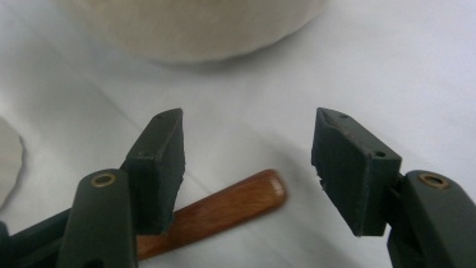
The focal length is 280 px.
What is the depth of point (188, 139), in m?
0.133
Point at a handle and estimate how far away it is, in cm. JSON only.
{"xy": [229, 207], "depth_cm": 11.3}
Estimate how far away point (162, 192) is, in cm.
7.1
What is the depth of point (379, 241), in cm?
10.6
